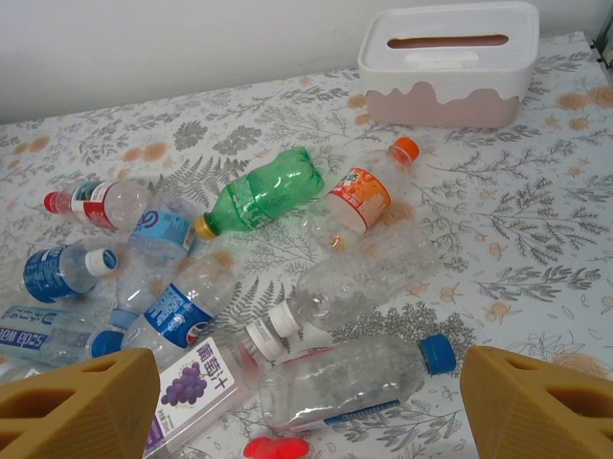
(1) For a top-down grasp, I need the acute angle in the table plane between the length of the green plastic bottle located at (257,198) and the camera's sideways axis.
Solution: 24 degrees
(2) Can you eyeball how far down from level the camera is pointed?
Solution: 56 degrees
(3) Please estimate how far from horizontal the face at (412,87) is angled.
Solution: 87 degrees
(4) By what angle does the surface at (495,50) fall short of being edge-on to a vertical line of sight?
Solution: 84 degrees
